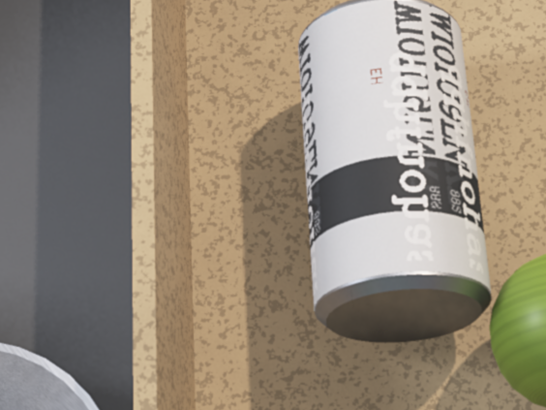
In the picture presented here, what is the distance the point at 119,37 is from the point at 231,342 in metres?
0.155

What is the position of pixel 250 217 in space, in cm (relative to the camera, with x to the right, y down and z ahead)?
(-0.9, 0.5, 59.2)

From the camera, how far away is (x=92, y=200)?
609 mm

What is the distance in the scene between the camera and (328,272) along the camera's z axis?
1.702 feet

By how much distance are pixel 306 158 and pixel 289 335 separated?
7.2 cm

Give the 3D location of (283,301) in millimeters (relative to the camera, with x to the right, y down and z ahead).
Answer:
(4, 39, 575)

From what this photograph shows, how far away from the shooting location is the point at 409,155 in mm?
522

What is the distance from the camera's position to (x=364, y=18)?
0.547 meters

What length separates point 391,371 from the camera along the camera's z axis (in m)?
0.557

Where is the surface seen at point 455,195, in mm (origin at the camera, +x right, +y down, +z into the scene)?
(67, -4, 522)

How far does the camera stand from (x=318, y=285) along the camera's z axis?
526 millimetres

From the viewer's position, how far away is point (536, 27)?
0.610 meters

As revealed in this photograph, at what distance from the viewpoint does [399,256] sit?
50.5 cm

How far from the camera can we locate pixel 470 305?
52.3 centimetres
